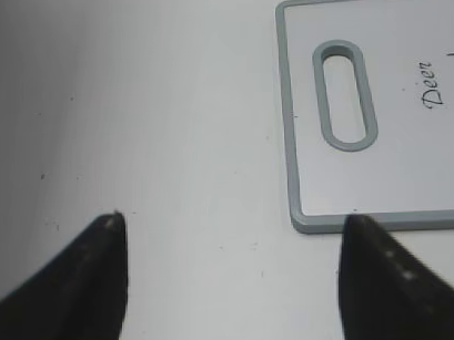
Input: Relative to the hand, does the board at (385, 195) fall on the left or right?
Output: Right.
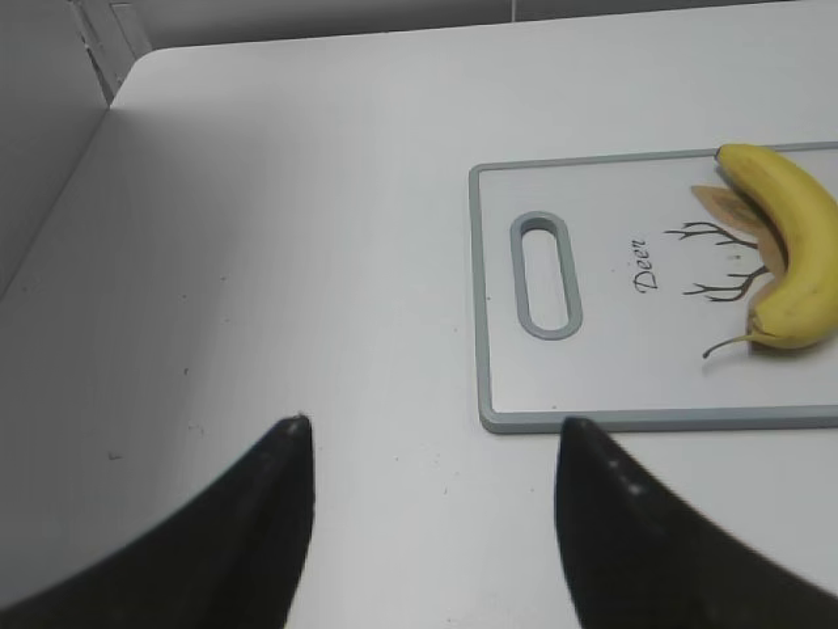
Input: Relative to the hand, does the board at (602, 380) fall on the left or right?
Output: Right.
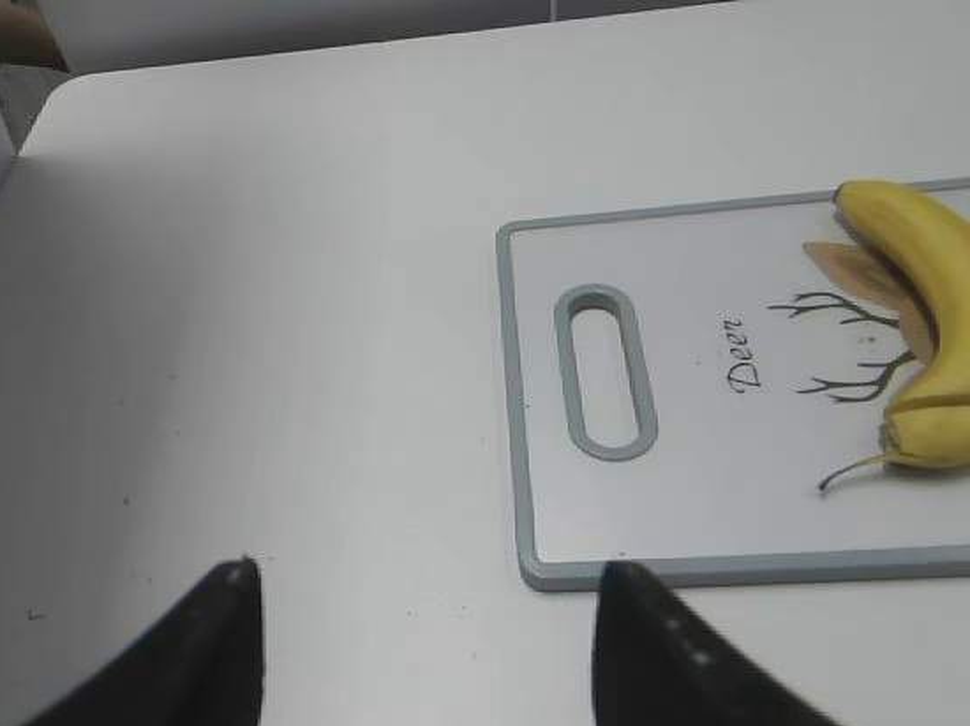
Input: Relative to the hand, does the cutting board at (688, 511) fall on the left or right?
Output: Right.
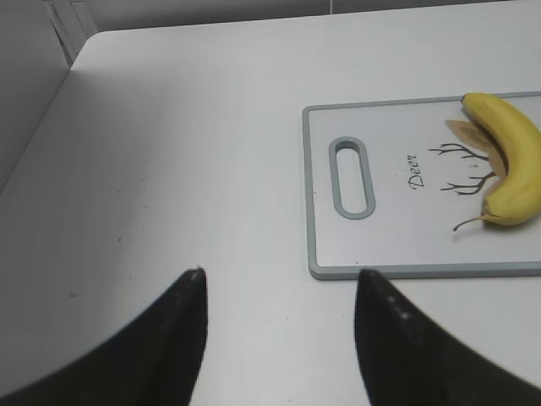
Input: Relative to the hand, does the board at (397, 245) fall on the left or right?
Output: Right.
